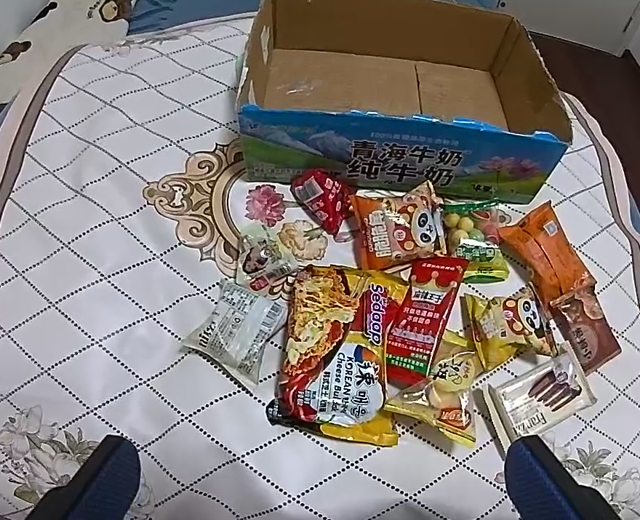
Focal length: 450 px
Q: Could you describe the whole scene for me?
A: An assortment of colourful packaged snacks is spread out on a white cloth with a dotted diamond pattern and floral decorations. Behind them sits an open cardboard box with a blue and green printed front. Two dark gripper tips show at the bottom corners of the view.
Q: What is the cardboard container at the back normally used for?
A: Holding and carrying milk cartons.
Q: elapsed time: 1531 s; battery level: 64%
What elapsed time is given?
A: The elapsed time is given as 1531 s.
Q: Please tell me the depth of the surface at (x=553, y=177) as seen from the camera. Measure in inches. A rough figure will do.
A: 20 inches
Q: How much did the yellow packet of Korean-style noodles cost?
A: Can't tell from the photo.
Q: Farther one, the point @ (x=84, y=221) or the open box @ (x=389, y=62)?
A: the open box
